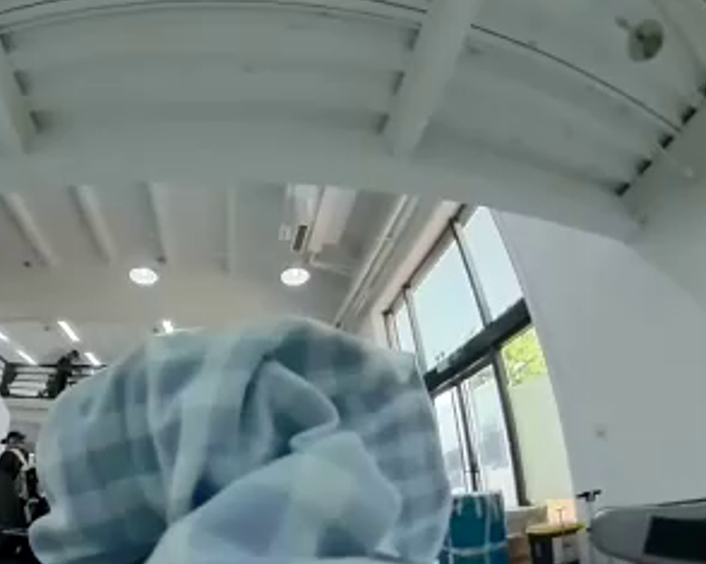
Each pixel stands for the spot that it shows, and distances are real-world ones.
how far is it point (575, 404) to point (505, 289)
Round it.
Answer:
6 feet
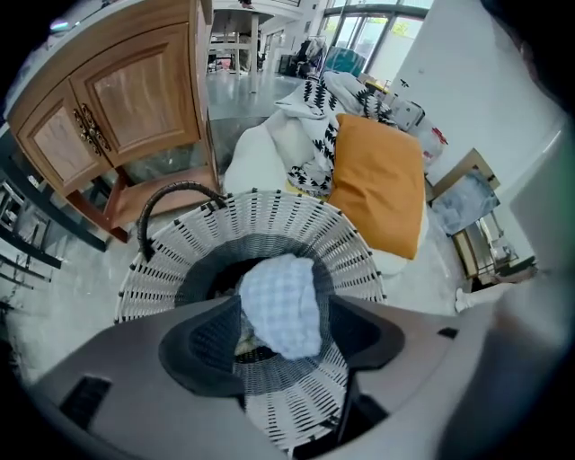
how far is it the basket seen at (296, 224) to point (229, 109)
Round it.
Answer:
2 feet
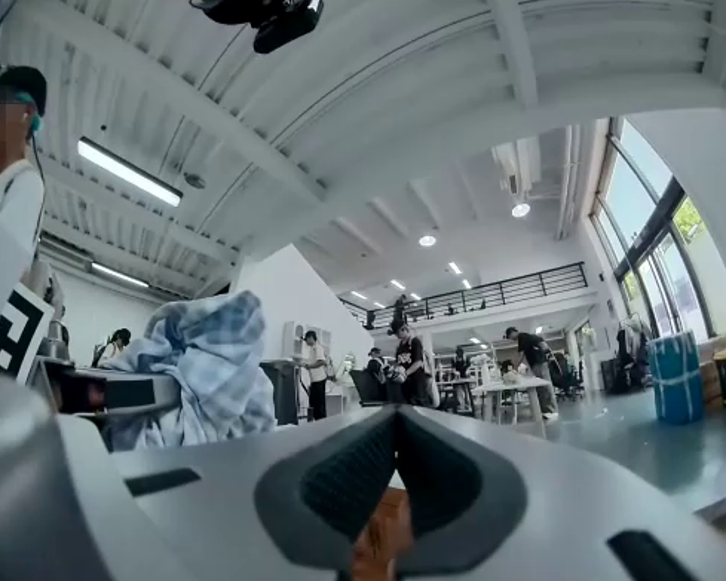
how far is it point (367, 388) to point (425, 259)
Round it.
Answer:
20 feet
